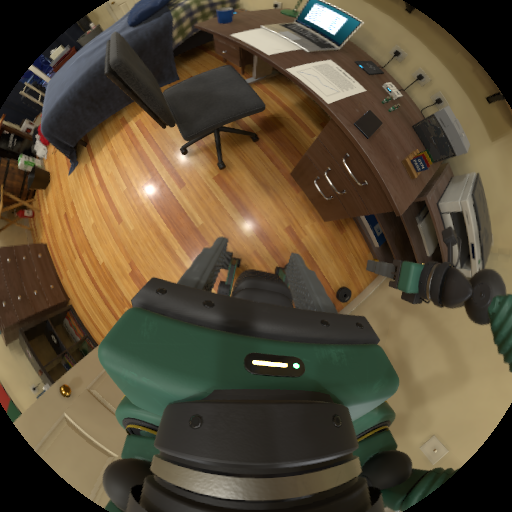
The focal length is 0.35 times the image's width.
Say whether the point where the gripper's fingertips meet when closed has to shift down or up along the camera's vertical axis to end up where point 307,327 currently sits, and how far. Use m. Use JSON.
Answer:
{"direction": "down", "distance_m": 0.029}

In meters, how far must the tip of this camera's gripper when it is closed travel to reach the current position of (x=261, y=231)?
0.996

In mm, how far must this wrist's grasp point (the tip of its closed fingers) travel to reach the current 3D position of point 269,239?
1001

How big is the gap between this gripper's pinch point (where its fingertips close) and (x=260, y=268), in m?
1.013

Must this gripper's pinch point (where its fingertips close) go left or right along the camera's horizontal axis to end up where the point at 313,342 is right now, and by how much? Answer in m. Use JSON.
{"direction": "right", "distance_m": 0.020}

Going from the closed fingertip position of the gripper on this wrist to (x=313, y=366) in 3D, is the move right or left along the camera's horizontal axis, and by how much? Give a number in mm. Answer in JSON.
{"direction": "right", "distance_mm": 17}

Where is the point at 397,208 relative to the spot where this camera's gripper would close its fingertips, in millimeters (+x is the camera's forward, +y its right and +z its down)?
(274, 484, -163)

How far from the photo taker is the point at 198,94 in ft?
1.994

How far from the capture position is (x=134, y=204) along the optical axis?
1.088 meters

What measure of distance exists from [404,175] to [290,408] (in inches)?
30.00

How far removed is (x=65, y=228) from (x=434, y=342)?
9.700 ft

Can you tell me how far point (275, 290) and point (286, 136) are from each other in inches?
44.07

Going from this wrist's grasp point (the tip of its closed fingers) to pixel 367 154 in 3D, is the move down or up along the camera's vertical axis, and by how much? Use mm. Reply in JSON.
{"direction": "up", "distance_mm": 330}

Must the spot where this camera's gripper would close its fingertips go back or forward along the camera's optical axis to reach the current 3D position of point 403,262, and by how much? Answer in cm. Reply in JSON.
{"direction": "forward", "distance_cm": 2.7}

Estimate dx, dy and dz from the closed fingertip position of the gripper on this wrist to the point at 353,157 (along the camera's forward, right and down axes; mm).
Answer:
(332, 358, -364)

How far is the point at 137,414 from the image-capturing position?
0.137m

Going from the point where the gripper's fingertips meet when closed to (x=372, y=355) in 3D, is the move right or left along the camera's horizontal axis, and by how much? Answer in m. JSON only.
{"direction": "right", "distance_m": 0.045}

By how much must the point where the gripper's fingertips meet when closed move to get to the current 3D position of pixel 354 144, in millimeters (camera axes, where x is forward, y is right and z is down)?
(261, 326, -371)

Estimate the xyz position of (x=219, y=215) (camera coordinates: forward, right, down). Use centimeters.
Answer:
(114.1, -24.2, -26.8)

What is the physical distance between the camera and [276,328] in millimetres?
63
